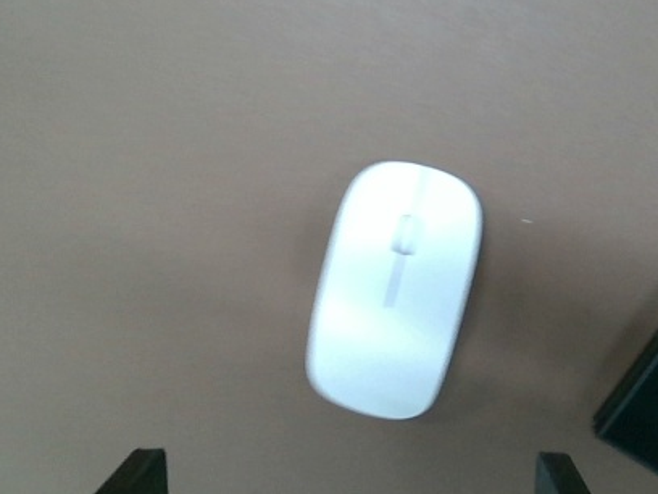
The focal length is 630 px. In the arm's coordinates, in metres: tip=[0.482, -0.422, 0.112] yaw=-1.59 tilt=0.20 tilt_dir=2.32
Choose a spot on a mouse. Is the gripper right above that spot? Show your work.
Mouse: pixel (403, 251)
Going straight down, the gripper lands at: (401, 324)
Offset right in the picture ≈ 0.001 m
Offset up in the picture ≈ 0.032 m
Picture right, in the arm's axes = (cos(yaw), sin(yaw)) = (cos(-1.59), sin(-1.59)) = (-0.019, -1.000)
Picture up, in the arm's axes = (-sin(yaw), cos(yaw)) = (1.000, -0.019)
Move = offset right × picture right + offset up × picture up = 0.001 × (-0.019, -1.000) + 0.032 × (1.000, -0.019) = (0.032, -0.002) m
Target = tip + move = (0.482, -0.422) + (0.032, -0.002) = (0.514, -0.424) m
Distance to move = √(0.032² + (-0.002)²) = 0.032 m
Lined up (within 0.02 m)? 0.032 ≥ 0.02, so no
